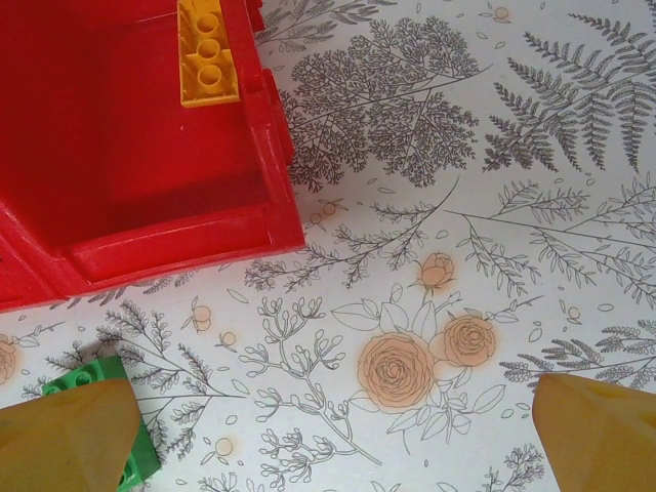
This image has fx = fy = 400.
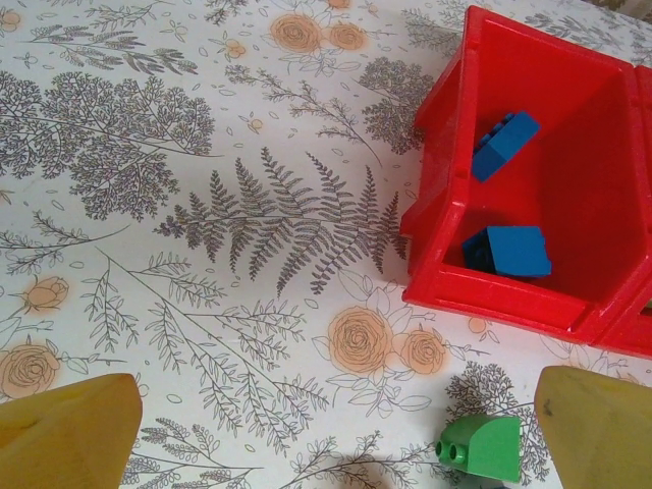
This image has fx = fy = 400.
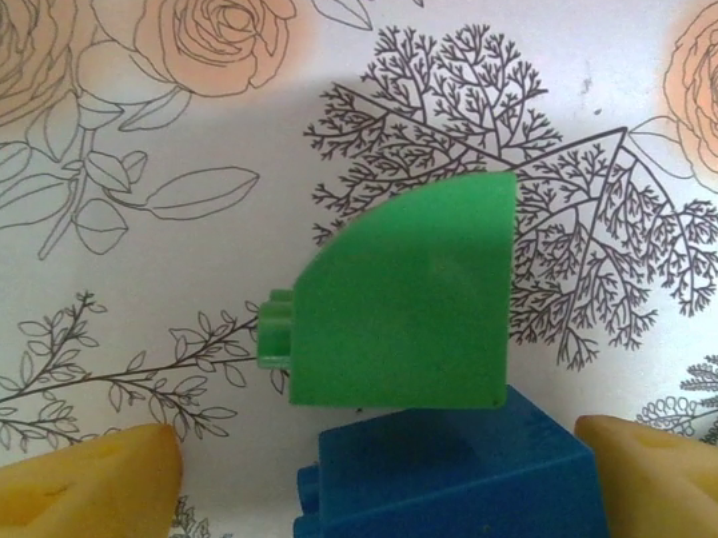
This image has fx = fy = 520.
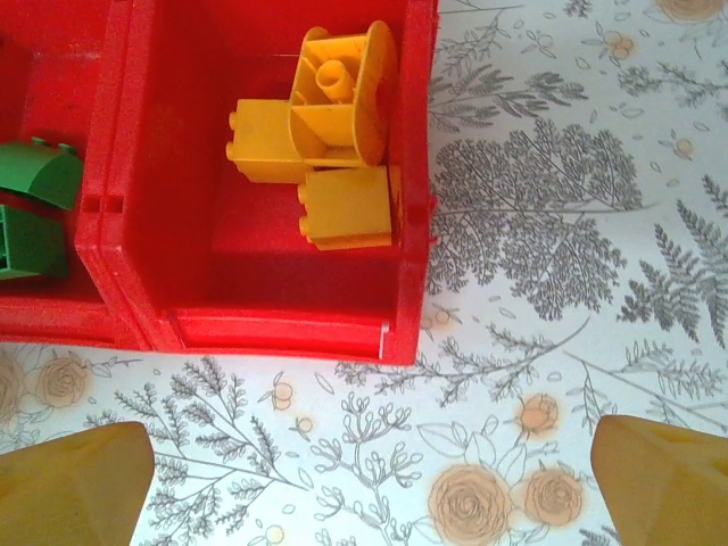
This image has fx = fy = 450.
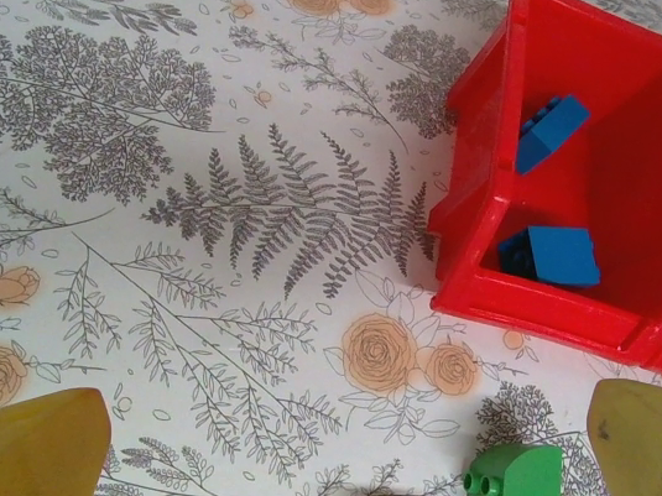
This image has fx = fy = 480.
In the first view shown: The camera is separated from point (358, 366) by 8.2 inches.
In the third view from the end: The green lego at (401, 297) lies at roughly 2.6 inches from the camera.
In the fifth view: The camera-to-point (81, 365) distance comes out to 8.5 inches.
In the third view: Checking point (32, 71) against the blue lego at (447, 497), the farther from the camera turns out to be point (32, 71).
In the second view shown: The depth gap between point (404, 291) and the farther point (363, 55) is 3.6 inches.
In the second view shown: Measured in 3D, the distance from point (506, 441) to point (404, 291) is 3.7 inches.
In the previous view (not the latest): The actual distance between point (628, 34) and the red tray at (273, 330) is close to 9.9 inches.
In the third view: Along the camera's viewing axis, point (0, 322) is 3.7 inches out.
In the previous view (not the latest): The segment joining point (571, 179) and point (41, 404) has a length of 12.1 inches.
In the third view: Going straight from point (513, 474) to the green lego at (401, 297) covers 1.1 inches.
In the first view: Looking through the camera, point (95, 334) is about 8.6 inches away.
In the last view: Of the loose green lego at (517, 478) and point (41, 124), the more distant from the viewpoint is point (41, 124).
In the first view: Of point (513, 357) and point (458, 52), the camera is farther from point (458, 52).
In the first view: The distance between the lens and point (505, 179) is 8.7 inches.
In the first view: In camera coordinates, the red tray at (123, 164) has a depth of 9.1 inches.
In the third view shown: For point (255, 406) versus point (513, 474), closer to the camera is point (513, 474).
